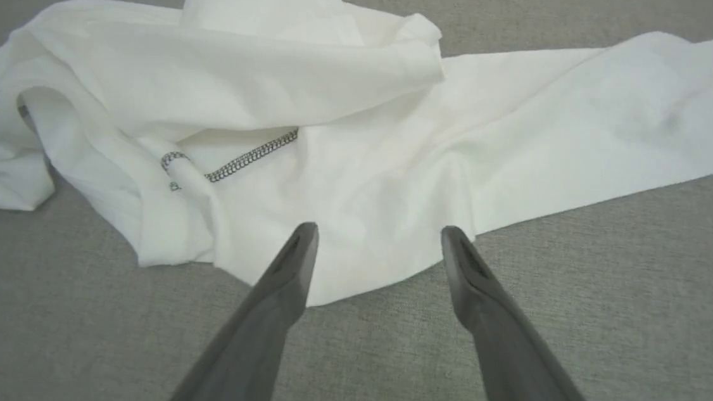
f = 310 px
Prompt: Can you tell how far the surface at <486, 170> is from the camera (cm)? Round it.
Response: 16

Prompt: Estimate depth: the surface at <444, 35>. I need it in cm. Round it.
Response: 21

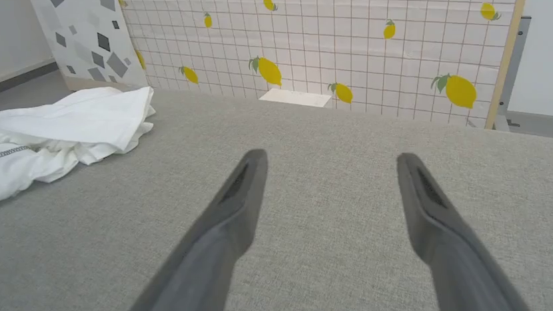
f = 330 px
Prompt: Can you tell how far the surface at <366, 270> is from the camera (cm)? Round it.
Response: 24

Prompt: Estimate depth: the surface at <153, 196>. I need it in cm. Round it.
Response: 34

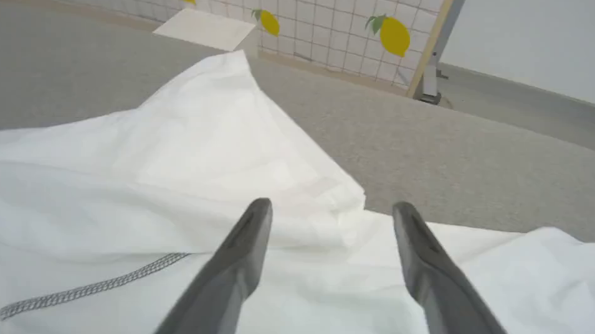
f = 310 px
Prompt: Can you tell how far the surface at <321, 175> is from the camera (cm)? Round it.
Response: 22

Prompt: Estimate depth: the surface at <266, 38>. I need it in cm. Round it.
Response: 88

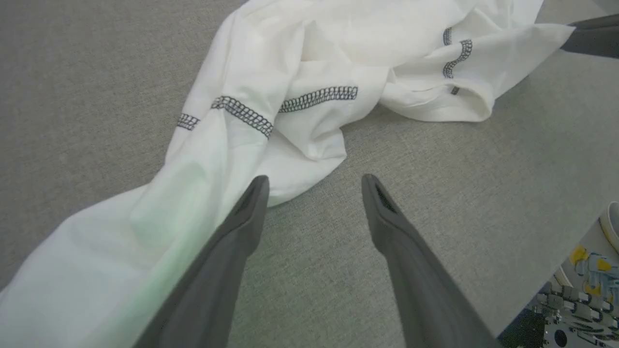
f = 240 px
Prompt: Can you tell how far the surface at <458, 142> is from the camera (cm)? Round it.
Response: 18

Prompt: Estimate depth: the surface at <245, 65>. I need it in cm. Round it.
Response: 13

